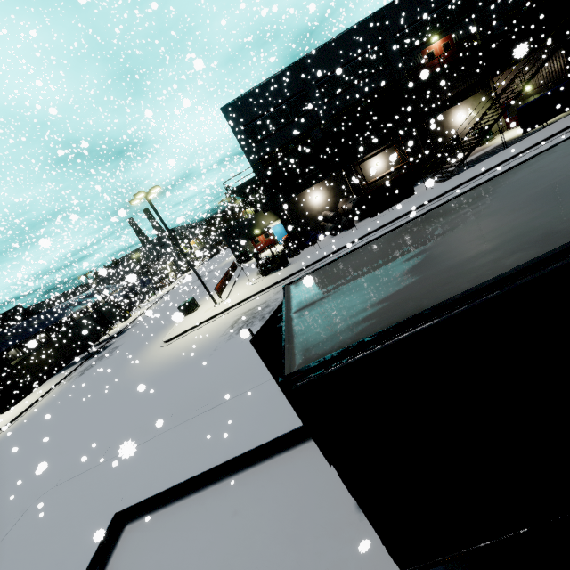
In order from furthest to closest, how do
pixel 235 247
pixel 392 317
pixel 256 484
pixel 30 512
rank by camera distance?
1. pixel 235 247
2. pixel 30 512
3. pixel 256 484
4. pixel 392 317

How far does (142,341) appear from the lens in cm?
2738

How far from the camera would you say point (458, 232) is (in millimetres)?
3293

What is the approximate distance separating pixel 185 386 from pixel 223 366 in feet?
6.54

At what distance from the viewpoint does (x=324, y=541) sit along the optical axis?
489 cm

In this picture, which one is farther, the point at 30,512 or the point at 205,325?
the point at 205,325

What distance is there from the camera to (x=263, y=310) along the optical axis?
56.2 ft

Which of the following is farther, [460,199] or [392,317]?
[460,199]

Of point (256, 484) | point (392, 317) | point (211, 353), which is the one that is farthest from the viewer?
point (211, 353)

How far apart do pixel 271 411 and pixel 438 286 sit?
262 inches

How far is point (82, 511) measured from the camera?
820cm

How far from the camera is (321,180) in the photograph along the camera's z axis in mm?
28234

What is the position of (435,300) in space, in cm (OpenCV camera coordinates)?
(124, 13, 234)

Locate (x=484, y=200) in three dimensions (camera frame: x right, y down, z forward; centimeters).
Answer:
(264, -112, 378)

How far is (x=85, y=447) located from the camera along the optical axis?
1262cm

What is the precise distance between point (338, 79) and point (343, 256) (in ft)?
97.6

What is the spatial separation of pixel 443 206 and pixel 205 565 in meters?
7.90

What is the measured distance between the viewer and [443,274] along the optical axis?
264 centimetres

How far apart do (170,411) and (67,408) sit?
13.7 metres

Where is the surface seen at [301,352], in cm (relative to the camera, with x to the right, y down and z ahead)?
(16, 64, 269)

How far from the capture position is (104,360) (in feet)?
93.6

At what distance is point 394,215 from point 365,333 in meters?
19.8

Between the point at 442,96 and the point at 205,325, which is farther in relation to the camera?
the point at 442,96
